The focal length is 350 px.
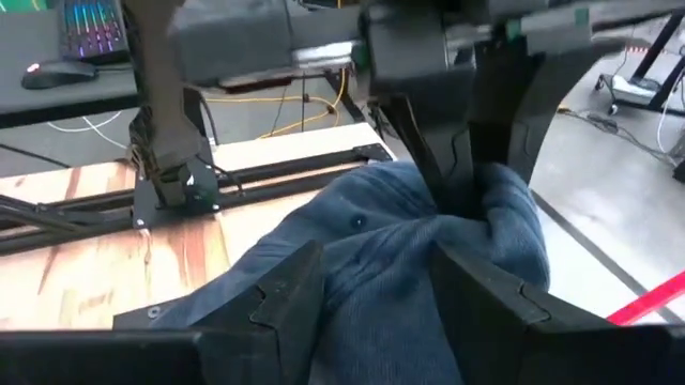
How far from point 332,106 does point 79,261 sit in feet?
7.501

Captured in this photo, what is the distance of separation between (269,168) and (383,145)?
236mm

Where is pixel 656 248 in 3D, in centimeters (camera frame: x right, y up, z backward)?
(157.3, -28.9, -176.0)

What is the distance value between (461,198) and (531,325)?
0.259ft

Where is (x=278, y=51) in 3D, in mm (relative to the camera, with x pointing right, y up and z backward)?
(-20, 39, -97)

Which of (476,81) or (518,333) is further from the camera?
(476,81)

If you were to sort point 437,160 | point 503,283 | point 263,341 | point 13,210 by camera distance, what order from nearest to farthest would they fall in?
point 263,341
point 503,283
point 437,160
point 13,210

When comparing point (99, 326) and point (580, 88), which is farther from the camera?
point (580, 88)

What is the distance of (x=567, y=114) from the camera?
284.0cm

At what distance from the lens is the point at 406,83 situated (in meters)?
0.104

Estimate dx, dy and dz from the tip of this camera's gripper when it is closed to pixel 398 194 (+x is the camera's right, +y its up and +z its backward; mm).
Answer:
(10, 18, -33)

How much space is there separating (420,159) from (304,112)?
2498 millimetres

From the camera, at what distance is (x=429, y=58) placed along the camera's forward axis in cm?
10.5

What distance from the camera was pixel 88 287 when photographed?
44.9 centimetres

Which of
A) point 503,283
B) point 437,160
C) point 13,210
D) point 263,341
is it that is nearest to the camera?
point 263,341

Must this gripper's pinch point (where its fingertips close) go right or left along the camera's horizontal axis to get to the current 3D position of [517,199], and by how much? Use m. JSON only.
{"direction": "right", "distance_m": 0.049}

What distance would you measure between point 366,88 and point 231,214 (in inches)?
19.83

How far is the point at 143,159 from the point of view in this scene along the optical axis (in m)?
0.458

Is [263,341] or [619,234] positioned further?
[619,234]

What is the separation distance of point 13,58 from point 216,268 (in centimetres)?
77.6

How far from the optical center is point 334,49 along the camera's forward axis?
105 millimetres

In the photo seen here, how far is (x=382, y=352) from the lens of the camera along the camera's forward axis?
9.3cm

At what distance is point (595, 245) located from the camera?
175.7cm

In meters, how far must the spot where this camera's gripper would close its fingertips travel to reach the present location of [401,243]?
0.007

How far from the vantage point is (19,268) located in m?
0.462

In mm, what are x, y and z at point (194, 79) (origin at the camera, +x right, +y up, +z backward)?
(-43, 31, -95)

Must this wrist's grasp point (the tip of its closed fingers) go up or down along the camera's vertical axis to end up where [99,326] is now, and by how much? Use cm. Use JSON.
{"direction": "down", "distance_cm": 14.2}
